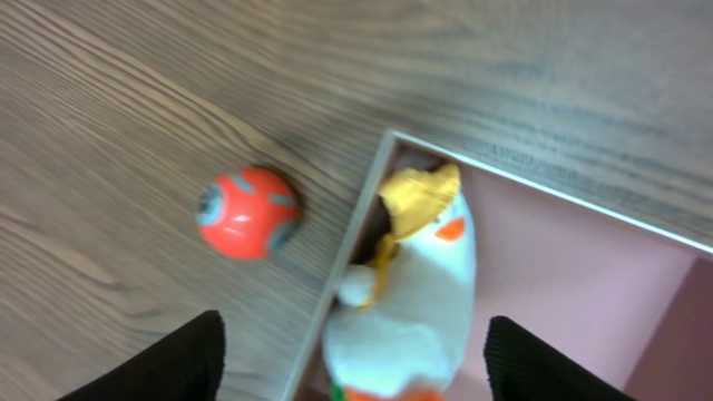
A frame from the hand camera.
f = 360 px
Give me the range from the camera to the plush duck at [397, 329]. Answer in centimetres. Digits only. 17.8
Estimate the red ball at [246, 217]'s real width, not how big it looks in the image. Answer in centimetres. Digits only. 5.6
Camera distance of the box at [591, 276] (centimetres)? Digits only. 22.4
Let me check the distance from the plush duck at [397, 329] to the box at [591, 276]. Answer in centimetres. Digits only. 13.5
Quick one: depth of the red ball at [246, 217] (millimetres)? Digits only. 203
